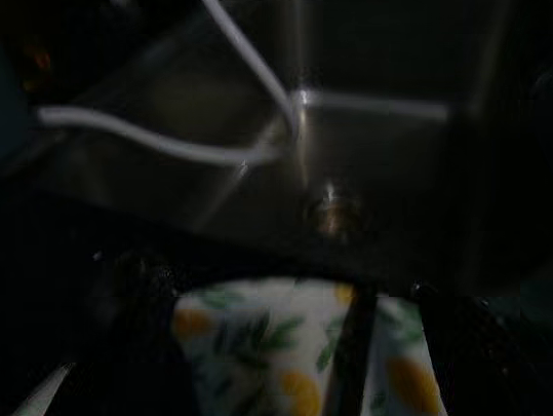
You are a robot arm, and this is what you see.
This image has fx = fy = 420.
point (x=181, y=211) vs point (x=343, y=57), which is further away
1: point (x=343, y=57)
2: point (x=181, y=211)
1
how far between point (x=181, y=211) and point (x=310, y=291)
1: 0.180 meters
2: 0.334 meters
2
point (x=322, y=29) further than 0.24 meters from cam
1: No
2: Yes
2
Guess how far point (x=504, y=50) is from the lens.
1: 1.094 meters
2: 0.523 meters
2
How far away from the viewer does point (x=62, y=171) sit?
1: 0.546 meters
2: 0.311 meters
2
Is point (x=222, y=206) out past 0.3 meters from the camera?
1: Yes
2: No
1
